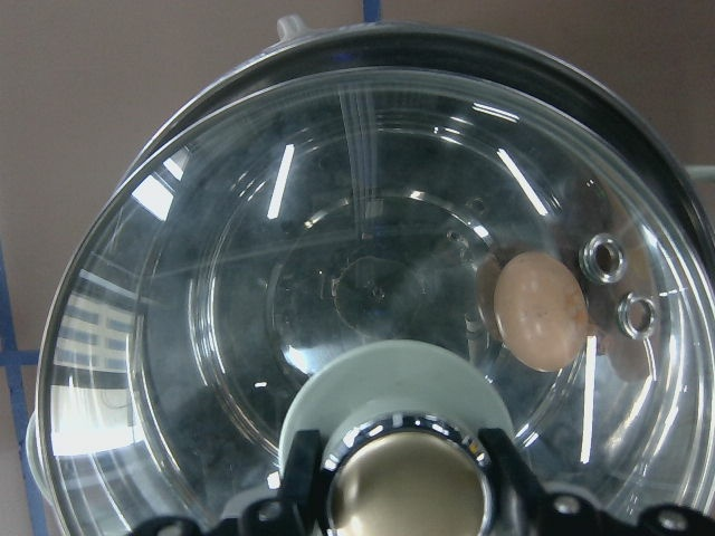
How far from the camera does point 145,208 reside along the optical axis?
0.182m

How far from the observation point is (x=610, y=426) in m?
0.219

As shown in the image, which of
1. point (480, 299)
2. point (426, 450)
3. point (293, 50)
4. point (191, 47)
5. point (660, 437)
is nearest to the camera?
point (426, 450)

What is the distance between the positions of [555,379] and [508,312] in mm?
40

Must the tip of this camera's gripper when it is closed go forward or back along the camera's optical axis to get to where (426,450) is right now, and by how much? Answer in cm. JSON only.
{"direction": "back", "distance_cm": 3.0}

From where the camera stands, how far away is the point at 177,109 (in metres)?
0.301

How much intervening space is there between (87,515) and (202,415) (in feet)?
0.199

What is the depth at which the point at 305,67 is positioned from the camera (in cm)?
17.4

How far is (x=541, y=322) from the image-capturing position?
23.9 cm

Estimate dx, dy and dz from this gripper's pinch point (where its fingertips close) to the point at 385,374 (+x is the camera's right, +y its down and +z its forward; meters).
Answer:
(-0.004, -0.027, -0.005)

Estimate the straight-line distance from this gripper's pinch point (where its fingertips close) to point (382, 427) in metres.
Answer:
0.032

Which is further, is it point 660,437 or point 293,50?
point 660,437

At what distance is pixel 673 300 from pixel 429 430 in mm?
117

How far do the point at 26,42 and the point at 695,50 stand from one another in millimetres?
385

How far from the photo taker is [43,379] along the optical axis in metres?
0.173

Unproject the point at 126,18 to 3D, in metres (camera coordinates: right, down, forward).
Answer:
(-0.136, -0.141, 0.294)

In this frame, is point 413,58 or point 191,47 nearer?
point 413,58

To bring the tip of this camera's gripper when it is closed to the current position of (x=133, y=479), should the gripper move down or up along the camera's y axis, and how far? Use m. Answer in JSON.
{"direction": "down", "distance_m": 0.023}

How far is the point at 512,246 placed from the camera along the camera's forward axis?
0.840 feet

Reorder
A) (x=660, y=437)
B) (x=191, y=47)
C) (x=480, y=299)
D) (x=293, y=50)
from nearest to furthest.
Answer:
1. (x=293, y=50)
2. (x=660, y=437)
3. (x=480, y=299)
4. (x=191, y=47)

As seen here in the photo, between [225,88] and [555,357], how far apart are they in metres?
0.183

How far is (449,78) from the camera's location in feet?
0.565

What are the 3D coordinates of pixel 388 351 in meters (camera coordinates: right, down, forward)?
(0.007, 0.026, 0.157)

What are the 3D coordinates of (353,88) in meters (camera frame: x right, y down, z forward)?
(-0.004, -0.062, 0.183)

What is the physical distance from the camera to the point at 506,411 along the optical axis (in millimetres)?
156

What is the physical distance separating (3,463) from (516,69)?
383mm
